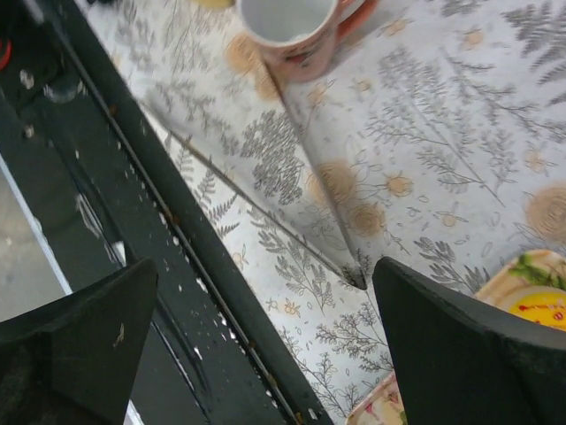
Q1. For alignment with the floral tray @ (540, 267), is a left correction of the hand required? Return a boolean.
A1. False

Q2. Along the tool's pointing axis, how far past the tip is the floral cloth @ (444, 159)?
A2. Approx. 14.9 cm.

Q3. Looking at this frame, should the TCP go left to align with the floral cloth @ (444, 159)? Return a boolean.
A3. False

